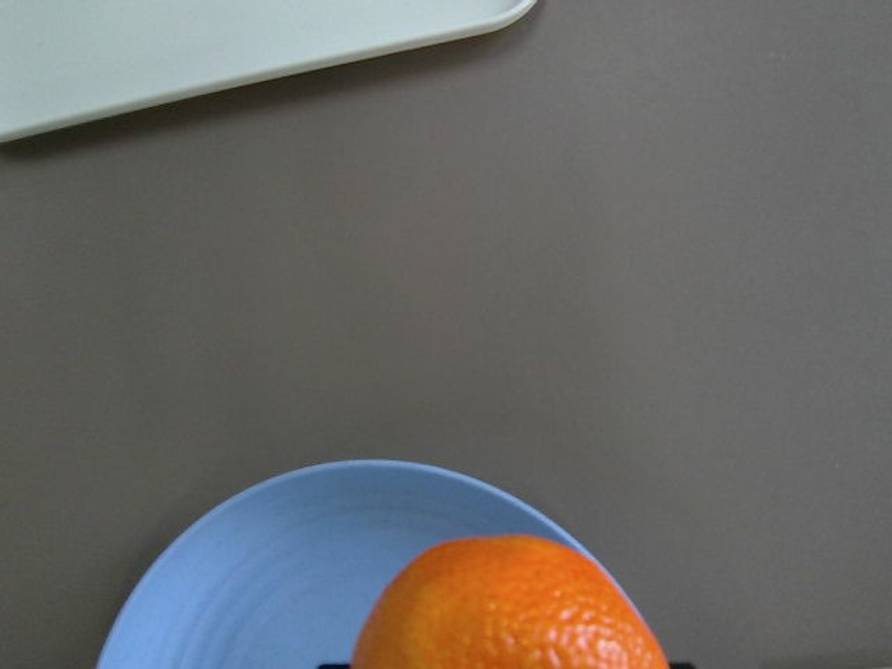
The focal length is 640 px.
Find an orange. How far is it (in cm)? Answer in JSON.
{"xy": [484, 602], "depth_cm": 14.5}
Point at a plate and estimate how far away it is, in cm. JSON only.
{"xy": [271, 584], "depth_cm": 26.7}
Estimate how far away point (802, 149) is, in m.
0.272
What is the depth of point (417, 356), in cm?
28.1
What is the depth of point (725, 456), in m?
0.260
